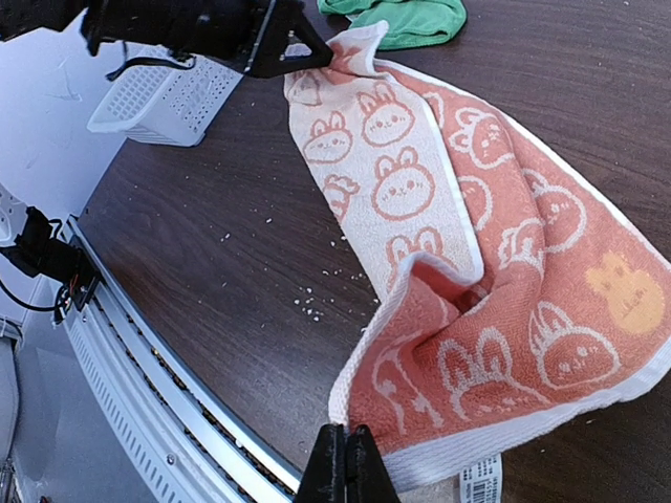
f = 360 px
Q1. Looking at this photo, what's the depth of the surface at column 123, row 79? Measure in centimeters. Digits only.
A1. 48.7

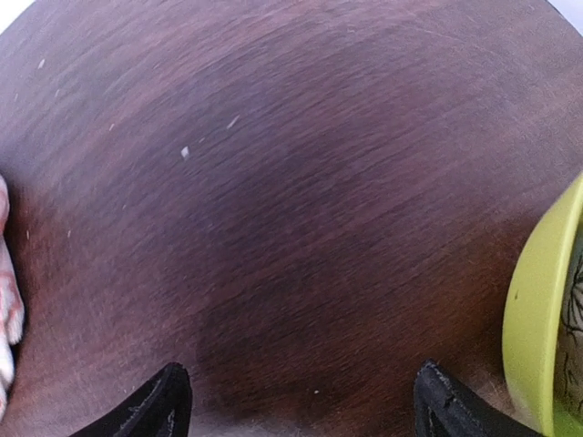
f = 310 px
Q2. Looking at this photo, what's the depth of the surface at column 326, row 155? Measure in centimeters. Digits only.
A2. 11.5

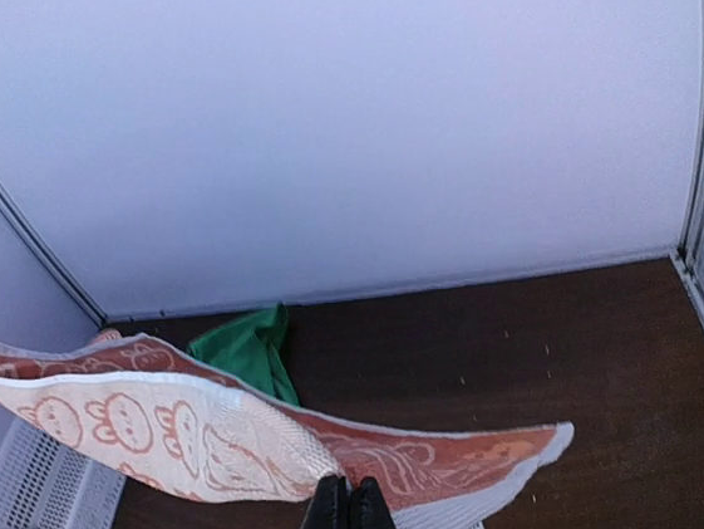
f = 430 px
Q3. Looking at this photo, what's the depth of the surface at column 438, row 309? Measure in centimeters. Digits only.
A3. 58.8

